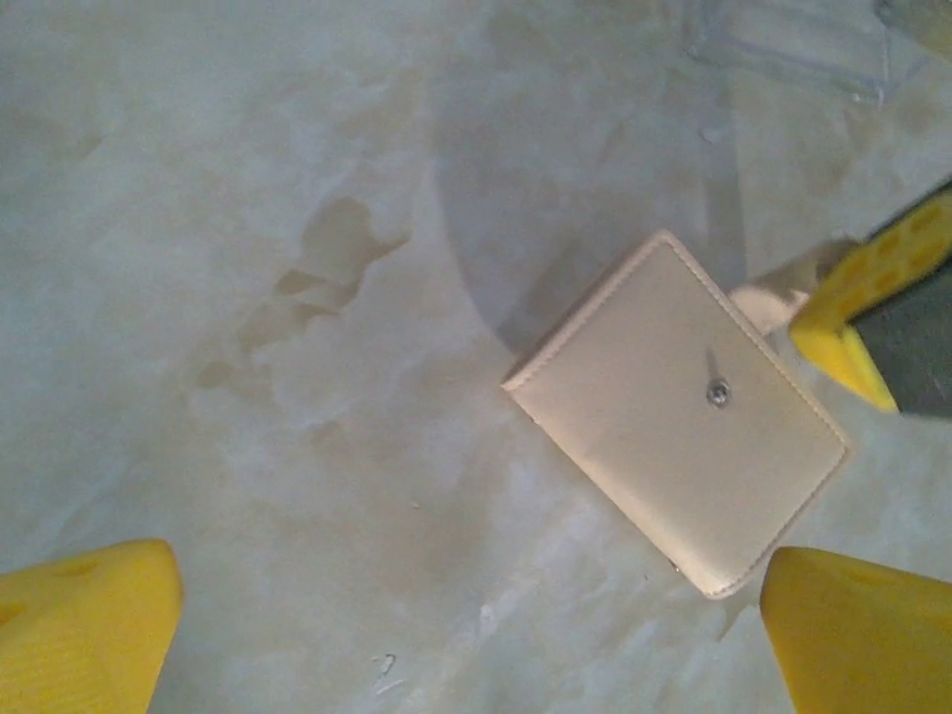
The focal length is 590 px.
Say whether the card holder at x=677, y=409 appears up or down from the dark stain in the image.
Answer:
down
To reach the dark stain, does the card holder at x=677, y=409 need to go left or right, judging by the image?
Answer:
left
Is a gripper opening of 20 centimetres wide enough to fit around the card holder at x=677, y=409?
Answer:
yes
